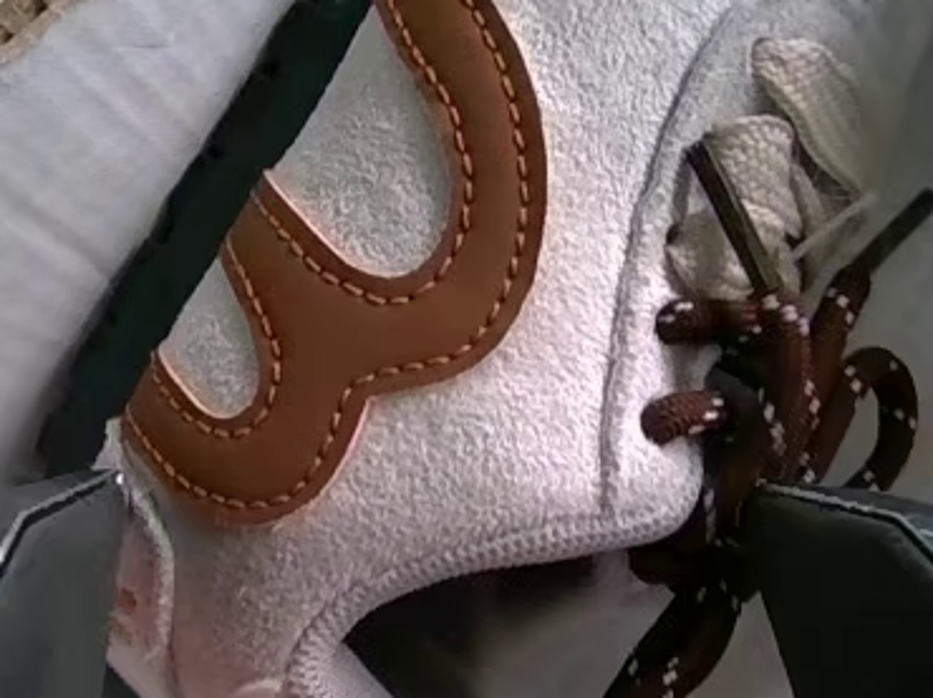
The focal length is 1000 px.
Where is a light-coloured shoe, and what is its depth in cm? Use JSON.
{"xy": [389, 404], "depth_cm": 10.3}
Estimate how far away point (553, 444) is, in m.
0.100
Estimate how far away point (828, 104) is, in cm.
11.2
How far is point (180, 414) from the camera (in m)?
0.111
